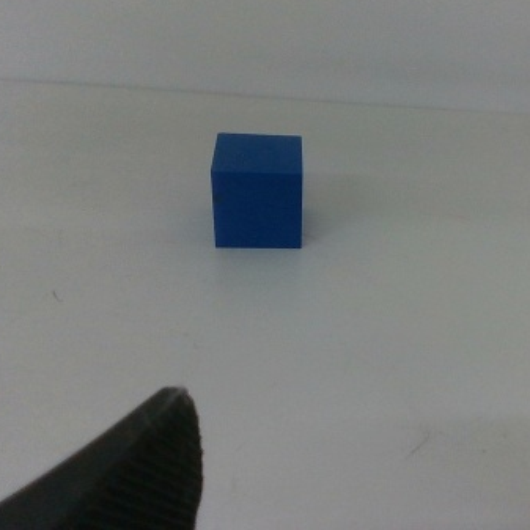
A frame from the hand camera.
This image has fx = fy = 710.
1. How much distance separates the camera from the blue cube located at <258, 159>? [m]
0.421 m
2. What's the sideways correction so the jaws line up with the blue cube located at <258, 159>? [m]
Left 0.080 m
